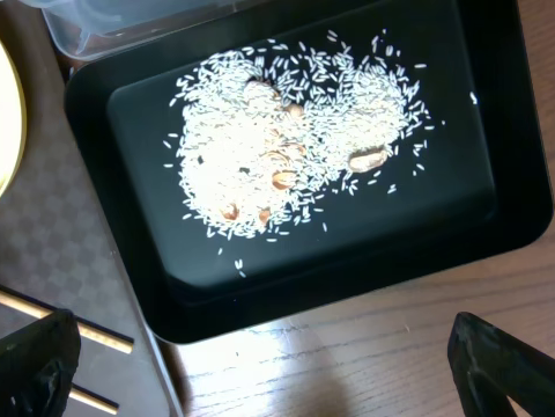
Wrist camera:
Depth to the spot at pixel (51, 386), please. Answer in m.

0.082 meters

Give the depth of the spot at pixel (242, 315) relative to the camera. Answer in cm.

26.0 centimeters

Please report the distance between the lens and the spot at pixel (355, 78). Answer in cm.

25.8 centimeters

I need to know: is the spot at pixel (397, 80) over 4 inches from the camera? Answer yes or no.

yes

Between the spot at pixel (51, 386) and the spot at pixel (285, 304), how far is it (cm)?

18.8 centimeters

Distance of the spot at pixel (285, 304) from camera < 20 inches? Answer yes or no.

yes

